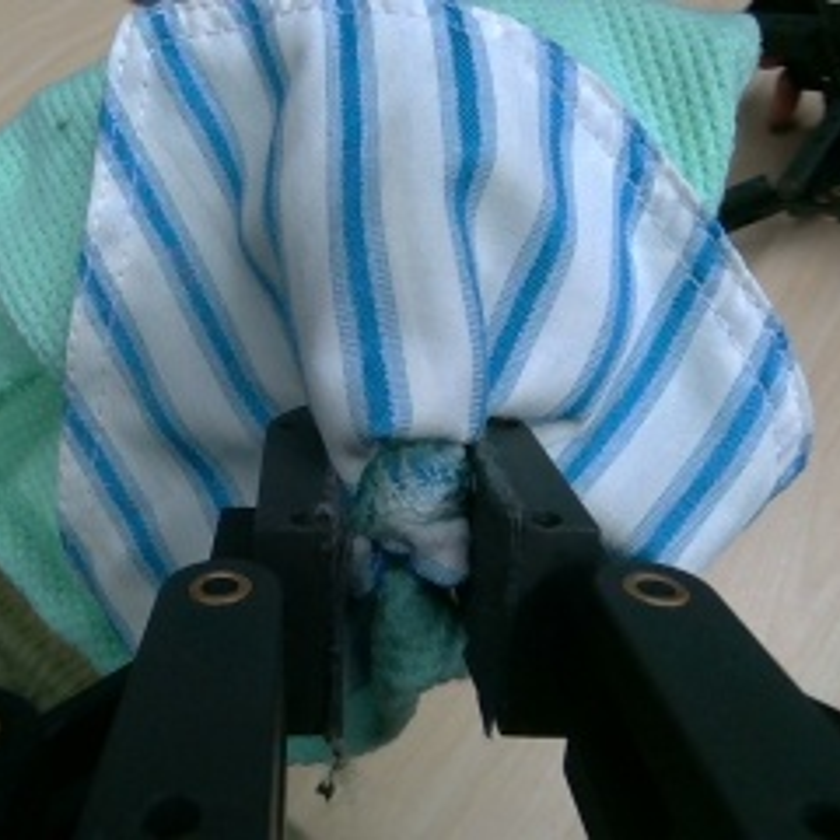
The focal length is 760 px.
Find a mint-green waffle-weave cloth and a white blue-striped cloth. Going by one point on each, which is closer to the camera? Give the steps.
Mint-green waffle-weave cloth: pixel (673, 57), depth: about 11.9 cm
White blue-striped cloth: pixel (404, 246), depth: about 9.0 cm
Depths: 9.0 < 11.9
Answer: white blue-striped cloth
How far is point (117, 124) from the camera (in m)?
0.108
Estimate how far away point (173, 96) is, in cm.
10.8
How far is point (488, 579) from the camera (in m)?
0.085
